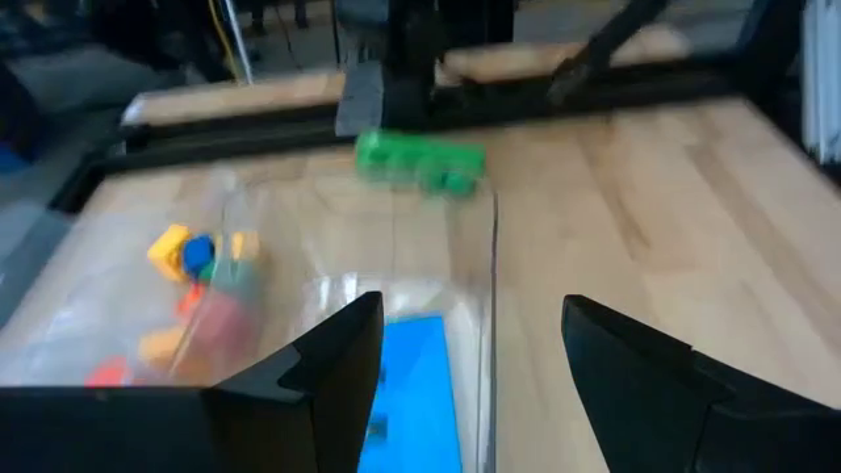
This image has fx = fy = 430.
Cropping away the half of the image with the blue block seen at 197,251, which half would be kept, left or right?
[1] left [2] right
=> 2
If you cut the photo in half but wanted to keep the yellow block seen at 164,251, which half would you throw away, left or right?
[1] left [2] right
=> 2
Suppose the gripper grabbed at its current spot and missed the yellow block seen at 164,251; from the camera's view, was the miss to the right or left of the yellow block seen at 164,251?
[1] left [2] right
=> 2
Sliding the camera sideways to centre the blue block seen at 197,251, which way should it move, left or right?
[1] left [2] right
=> 1
